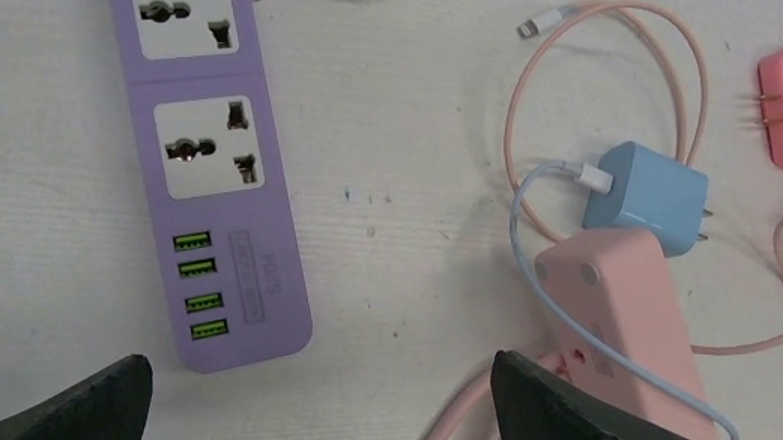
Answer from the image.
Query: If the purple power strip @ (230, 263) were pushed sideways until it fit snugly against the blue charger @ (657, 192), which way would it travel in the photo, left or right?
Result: right
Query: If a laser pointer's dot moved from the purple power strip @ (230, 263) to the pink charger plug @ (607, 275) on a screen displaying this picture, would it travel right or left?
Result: right
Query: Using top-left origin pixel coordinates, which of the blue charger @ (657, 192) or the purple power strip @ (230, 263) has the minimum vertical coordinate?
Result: the blue charger
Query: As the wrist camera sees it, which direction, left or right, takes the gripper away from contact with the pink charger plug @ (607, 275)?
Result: left
